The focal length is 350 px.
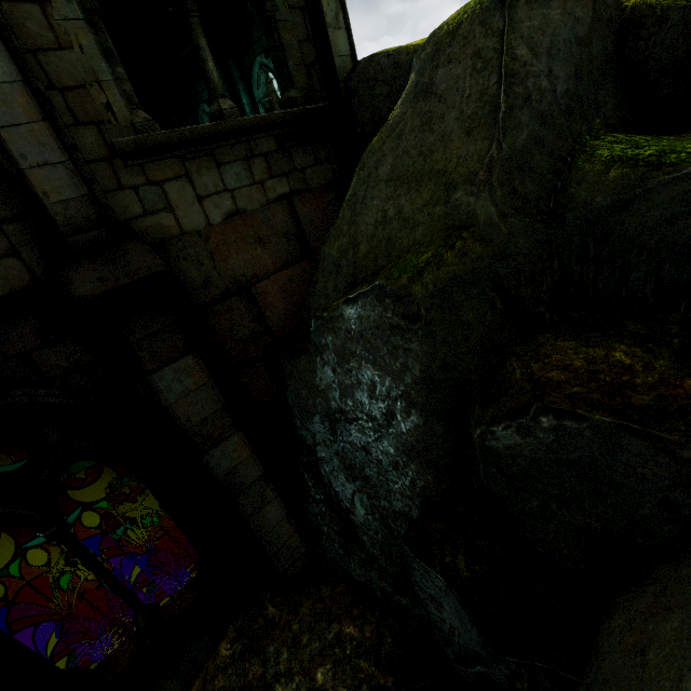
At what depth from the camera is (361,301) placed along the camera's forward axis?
2.96 meters

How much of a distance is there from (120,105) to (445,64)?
3.06 metres

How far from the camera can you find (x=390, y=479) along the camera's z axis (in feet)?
11.5

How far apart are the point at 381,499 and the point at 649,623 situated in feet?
7.64

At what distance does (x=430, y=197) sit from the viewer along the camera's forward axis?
2838mm

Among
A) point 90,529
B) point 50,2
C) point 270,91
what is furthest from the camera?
point 270,91

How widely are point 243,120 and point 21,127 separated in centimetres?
205

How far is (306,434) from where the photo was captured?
4648mm

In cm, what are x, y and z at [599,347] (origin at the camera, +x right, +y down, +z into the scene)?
(167, 1, 227)

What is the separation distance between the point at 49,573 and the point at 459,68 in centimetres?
1042

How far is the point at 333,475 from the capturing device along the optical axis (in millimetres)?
4379

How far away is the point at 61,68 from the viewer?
10.0ft

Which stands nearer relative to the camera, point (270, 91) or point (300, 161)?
point (300, 161)

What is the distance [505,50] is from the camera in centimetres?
229

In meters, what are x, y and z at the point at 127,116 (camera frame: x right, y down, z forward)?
(-2.16, -2.28, 3.43)

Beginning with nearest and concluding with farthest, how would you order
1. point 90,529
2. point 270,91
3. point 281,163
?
point 281,163 → point 90,529 → point 270,91

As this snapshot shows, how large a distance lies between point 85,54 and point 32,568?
924cm

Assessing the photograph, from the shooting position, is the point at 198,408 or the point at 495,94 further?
the point at 198,408

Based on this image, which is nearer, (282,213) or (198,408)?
(198,408)

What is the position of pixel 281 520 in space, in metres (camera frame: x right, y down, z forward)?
(-0.87, 2.38, 4.69)

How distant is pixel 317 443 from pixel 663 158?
402 cm

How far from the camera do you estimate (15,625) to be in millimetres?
6129

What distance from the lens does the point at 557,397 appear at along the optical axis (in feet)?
6.84
